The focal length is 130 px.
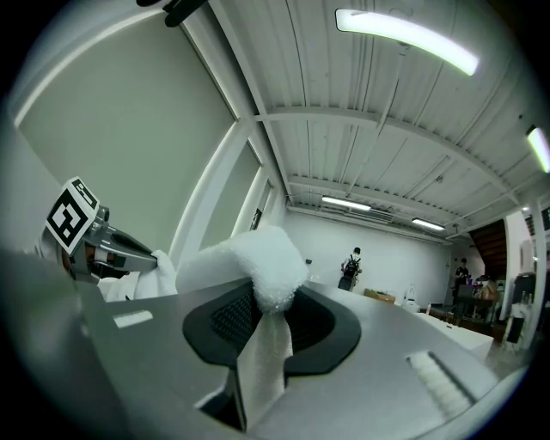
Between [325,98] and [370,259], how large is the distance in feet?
13.28

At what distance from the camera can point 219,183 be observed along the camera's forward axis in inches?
51.66

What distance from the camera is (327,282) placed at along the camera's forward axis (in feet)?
10.89

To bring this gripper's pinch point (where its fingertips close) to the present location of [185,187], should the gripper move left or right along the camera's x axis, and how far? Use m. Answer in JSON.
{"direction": "left", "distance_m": 0.872}

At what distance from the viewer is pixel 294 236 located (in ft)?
13.19

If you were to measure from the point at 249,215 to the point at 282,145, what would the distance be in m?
1.36

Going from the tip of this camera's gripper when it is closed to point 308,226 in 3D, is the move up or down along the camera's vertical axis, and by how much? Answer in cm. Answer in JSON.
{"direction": "down", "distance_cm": 31.6}

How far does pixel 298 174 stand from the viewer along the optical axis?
2891mm

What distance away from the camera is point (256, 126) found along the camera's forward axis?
163.4 centimetres

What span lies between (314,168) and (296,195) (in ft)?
4.47

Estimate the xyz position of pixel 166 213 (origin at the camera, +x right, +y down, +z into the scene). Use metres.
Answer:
(-0.981, -0.011, 0.964)

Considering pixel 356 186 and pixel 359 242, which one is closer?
pixel 356 186

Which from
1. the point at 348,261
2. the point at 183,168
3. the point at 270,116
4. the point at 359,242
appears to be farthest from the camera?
the point at 359,242

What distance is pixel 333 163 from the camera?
2193mm

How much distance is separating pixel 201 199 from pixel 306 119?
1.50 meters

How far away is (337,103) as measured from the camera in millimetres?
1164

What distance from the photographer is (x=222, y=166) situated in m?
1.28

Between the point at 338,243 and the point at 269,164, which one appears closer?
the point at 269,164

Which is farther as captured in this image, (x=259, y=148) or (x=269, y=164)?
(x=269, y=164)

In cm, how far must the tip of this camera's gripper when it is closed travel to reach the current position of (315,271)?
395.9

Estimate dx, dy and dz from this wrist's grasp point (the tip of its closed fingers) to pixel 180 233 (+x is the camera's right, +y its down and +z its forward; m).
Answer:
(-0.911, 0.126, 0.972)

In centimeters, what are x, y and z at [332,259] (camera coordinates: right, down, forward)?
(167.6, 132.9, 350.2)

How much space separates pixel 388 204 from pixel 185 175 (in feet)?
13.39

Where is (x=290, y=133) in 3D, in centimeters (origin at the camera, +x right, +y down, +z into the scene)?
(23.9, -129.9, 186.2)

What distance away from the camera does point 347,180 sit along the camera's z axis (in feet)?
8.15

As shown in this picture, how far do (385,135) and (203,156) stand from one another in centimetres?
228.7

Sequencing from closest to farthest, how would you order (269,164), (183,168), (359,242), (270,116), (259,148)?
(183,168) < (270,116) < (259,148) < (269,164) < (359,242)
